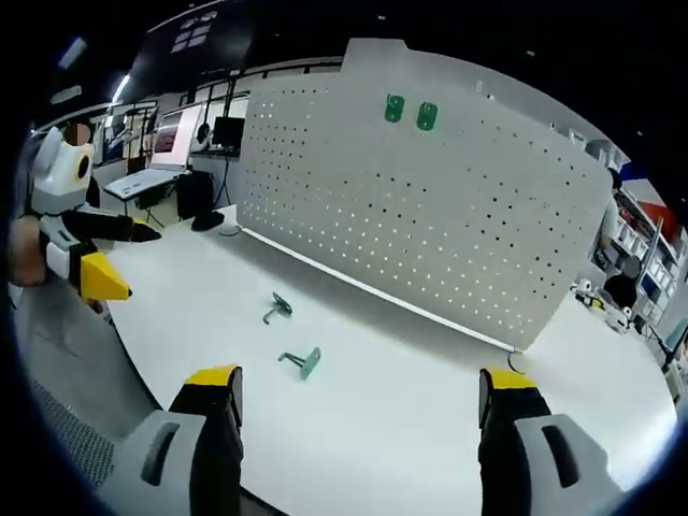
A straight line from the table located at <430, 409> to point <355, 426> would be 9.7 centimetres long.
The vector from point <284, 380> to point <532, 175> has a length of 41.8 centimetres.
Point <216, 98> has a depth from the camera of 343.1 centimetres.
Looking through the camera, point <406, 318> is about 37.4 centimetres away.
When point <286, 326> and the table located at <430, 409> are compared by camera distance, the farther is point <286, 326>.
